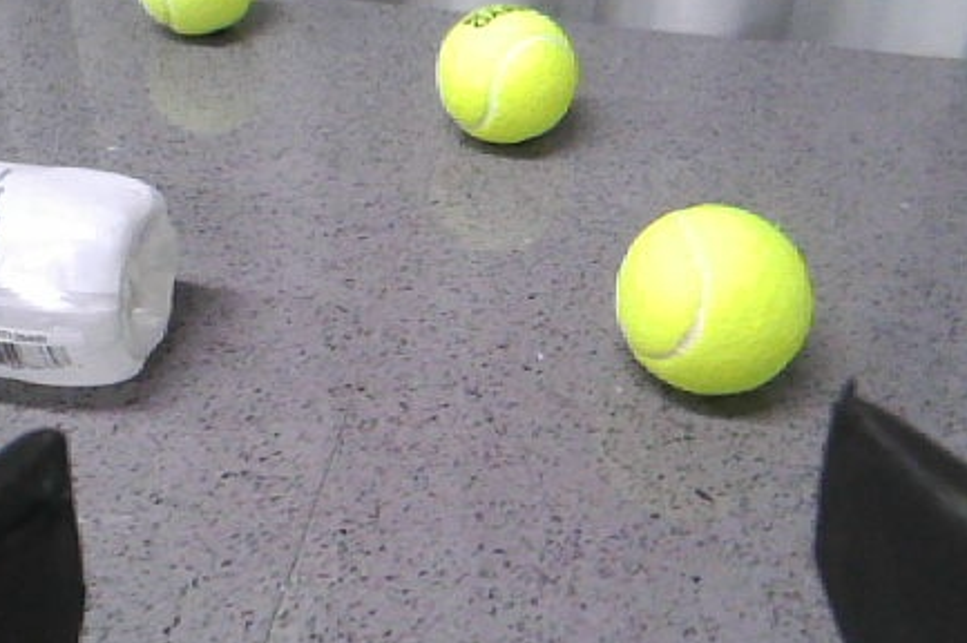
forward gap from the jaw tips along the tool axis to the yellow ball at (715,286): 23.7 cm
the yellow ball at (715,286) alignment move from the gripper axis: 9.1 cm right / 8.8 cm down
